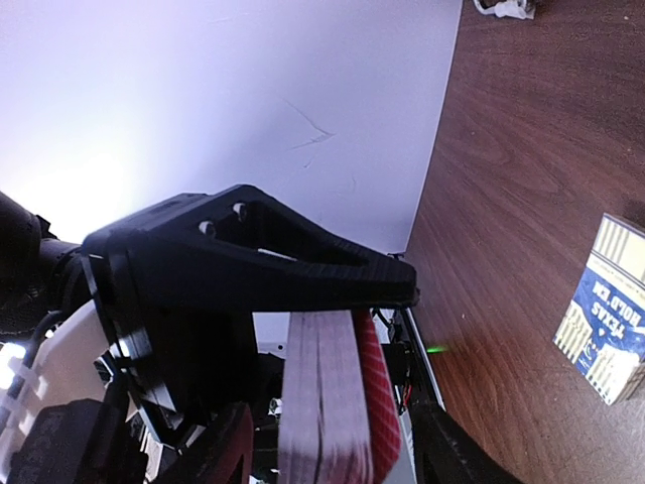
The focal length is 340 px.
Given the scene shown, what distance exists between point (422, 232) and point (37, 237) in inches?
17.93

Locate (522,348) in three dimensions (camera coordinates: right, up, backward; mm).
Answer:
(161, -90, -242)

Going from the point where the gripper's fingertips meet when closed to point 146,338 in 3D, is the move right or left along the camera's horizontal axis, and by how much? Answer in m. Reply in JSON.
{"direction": "left", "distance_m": 0.058}

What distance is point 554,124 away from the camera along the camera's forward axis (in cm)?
21.7

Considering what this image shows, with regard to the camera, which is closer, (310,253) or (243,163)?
(310,253)

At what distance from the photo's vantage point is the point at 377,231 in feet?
1.951

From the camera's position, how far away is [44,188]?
0.514 m

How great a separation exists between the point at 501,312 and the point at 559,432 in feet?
0.409

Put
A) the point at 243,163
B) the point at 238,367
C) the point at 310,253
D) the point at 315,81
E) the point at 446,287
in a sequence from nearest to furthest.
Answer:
the point at 310,253 → the point at 238,367 → the point at 446,287 → the point at 315,81 → the point at 243,163

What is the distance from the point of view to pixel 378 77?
446 millimetres

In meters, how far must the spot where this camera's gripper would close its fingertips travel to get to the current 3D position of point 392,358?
0.379

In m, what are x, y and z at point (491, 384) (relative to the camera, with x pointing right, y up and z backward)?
(0.153, -0.136, -0.276)

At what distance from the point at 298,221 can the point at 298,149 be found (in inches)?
16.30

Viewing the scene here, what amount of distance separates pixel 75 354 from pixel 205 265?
5.8 centimetres

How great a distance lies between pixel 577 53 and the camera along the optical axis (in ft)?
0.592

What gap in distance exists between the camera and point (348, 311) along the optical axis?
0.092m

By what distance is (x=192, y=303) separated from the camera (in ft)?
0.299

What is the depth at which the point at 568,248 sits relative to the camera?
0.666 feet

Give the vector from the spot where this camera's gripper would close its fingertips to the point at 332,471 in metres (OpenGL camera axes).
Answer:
(-0.001, 0.014, 0.041)

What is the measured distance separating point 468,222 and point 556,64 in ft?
0.637

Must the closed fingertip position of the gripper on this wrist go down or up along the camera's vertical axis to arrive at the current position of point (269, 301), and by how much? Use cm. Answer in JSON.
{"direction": "up", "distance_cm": 3.8}

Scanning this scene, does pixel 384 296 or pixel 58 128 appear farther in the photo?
pixel 58 128

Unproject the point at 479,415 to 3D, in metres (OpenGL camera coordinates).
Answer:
(0.150, -0.174, -0.284)

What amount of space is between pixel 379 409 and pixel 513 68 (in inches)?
12.88

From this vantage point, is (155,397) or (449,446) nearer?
(449,446)

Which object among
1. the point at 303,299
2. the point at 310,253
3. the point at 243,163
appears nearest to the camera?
the point at 303,299

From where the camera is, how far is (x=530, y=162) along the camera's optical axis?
25.0 centimetres
